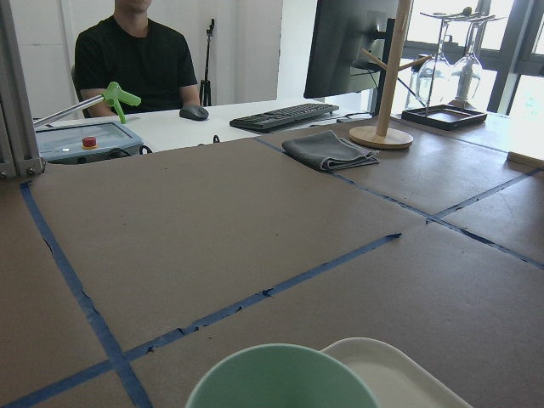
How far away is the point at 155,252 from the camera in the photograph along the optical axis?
1.296ft

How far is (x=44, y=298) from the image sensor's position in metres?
0.323

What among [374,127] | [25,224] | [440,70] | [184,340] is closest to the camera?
[184,340]

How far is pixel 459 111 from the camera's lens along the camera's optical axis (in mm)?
1059

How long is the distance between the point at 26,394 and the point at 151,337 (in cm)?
8.3

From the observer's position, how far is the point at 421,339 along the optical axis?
0.308 metres

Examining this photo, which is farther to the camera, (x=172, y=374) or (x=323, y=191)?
(x=323, y=191)

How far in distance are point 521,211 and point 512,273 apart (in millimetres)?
179

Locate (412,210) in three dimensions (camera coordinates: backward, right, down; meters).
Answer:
(-0.523, 0.185, 0.005)

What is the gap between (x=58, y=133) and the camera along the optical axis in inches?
38.14

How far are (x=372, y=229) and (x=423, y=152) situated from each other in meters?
0.373

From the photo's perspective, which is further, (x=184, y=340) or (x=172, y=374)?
(x=184, y=340)

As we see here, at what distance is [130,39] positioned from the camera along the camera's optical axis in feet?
5.009

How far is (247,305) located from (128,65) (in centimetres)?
146.0

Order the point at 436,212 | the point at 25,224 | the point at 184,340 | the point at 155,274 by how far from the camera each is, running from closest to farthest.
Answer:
the point at 184,340 < the point at 155,274 < the point at 25,224 < the point at 436,212

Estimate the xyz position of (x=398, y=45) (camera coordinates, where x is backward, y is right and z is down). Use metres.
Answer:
(-0.710, 0.226, -0.289)

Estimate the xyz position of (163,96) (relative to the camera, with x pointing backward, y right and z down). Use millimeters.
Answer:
(-1632, -449, -453)

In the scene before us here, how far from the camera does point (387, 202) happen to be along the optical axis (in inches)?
21.23

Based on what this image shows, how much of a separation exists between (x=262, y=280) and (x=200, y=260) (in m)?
0.067

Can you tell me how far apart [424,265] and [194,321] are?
238 mm

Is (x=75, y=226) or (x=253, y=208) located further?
(x=253, y=208)

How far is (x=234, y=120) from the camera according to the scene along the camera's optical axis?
1244 mm

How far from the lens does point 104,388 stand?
0.825 feet
